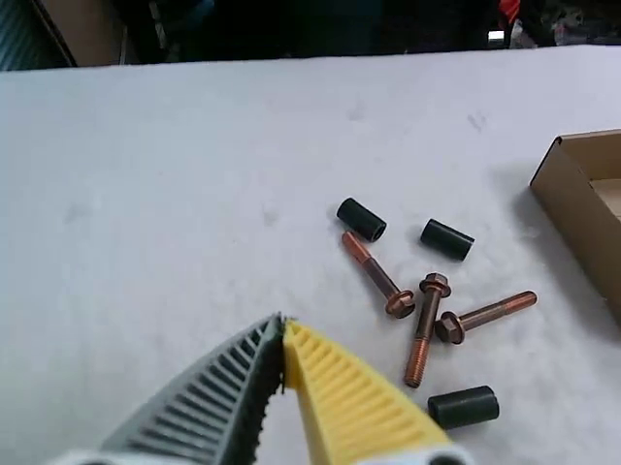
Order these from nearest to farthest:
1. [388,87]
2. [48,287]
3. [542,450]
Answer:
1. [542,450]
2. [48,287]
3. [388,87]

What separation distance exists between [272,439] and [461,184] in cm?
23.1

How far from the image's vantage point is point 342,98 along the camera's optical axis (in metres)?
0.420

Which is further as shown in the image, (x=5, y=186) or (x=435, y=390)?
(x=5, y=186)

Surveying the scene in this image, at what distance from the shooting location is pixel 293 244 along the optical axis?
0.327 metres

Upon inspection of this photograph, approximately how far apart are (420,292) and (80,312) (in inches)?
9.11

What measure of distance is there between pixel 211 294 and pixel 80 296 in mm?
91

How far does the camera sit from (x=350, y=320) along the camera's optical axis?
0.946 ft

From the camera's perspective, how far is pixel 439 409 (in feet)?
0.768

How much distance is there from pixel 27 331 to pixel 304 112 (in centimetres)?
28.0

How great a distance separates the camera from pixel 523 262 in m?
0.304

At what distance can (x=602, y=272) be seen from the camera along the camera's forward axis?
0.286 metres

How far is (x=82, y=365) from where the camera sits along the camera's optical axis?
27.6cm

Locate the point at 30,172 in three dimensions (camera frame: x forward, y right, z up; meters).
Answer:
(0.379, -0.243, 0.053)

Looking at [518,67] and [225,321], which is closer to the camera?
[225,321]

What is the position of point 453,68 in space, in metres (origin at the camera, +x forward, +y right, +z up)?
(0.435, 0.140, 0.164)

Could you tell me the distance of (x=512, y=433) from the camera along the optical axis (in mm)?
240

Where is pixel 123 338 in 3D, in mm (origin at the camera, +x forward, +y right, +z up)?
(288, -123, -68)

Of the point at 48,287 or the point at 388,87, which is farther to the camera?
the point at 388,87

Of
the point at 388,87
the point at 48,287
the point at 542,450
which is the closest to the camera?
the point at 542,450

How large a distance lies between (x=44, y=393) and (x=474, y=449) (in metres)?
0.252

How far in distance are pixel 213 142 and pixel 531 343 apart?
0.293 metres

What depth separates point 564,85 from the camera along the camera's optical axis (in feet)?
1.368
